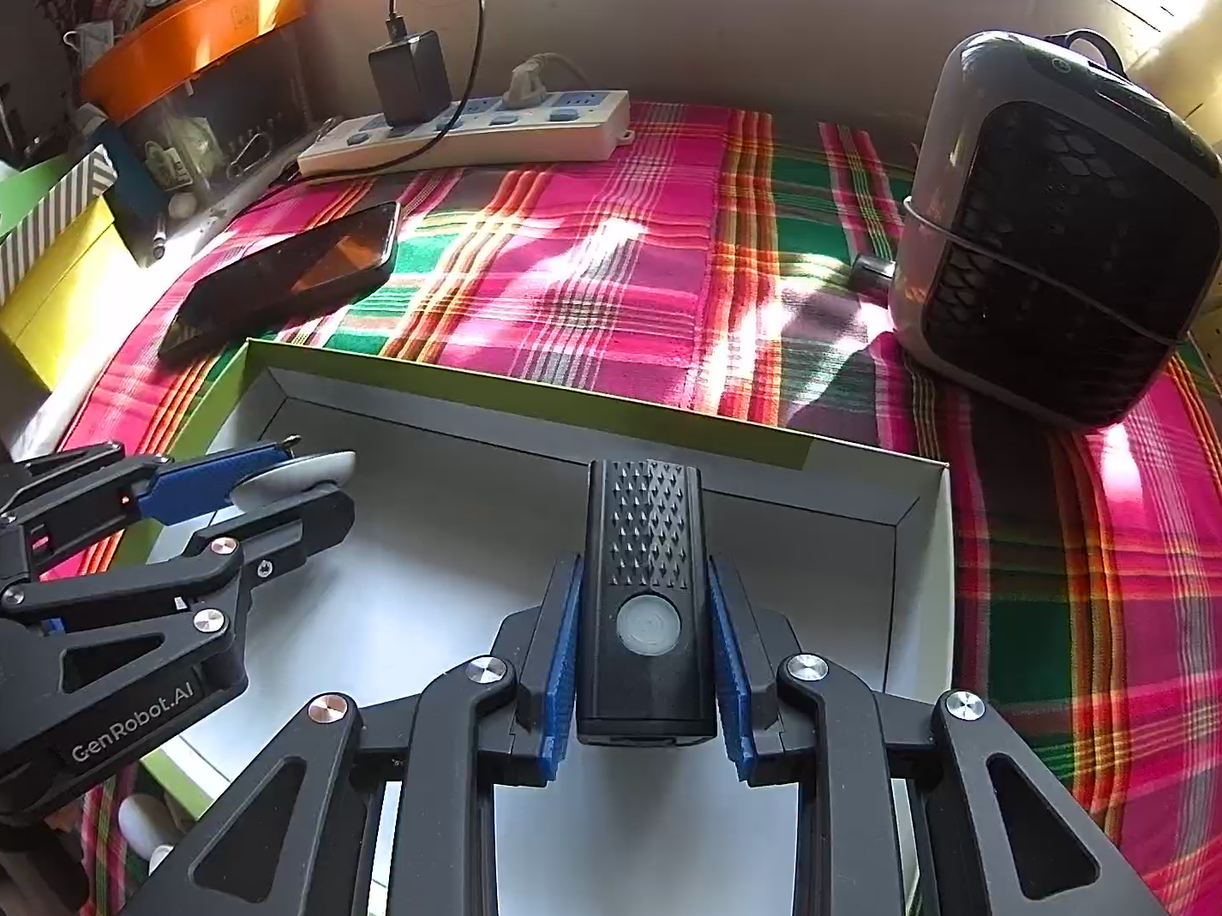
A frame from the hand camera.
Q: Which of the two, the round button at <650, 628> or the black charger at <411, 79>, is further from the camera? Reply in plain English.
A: The black charger is the more distant one.
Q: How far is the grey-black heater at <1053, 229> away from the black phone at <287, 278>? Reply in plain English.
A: It comes to 13.1 inches.
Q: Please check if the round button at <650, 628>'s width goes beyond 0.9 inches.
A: No
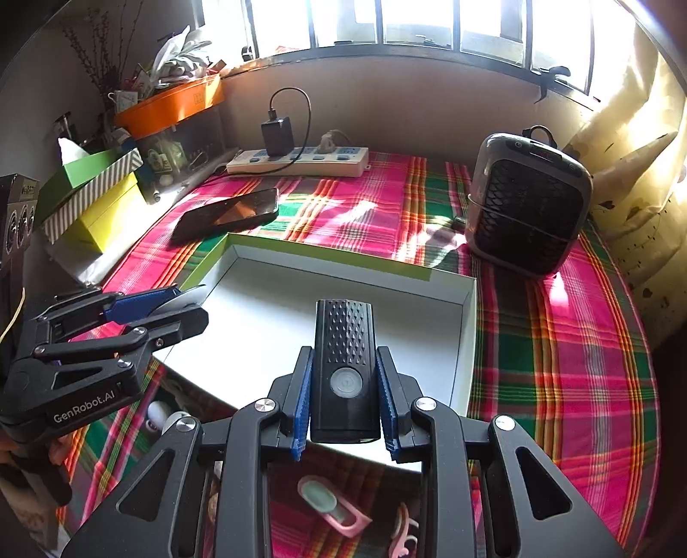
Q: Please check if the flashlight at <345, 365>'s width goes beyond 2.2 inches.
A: No
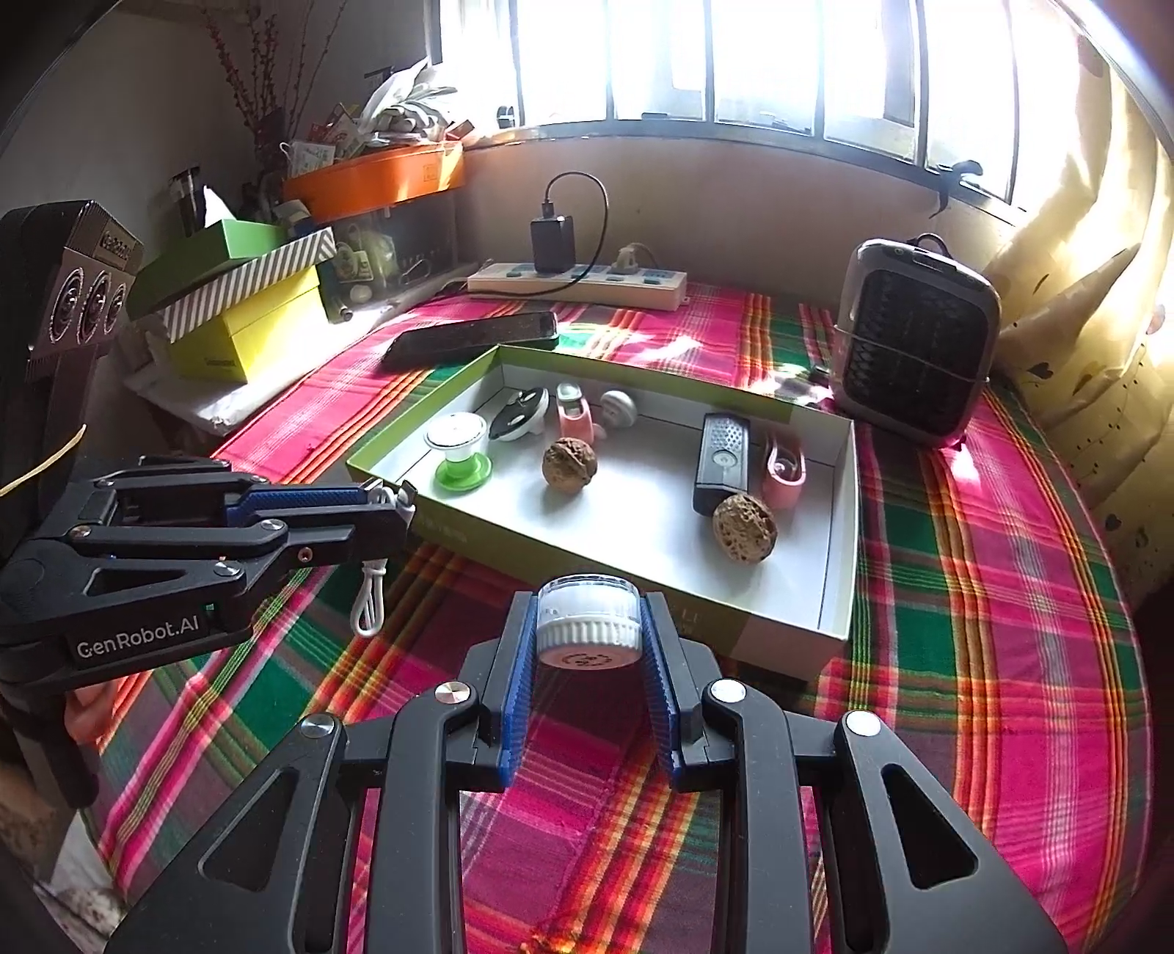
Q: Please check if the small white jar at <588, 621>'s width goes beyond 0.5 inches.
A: Yes
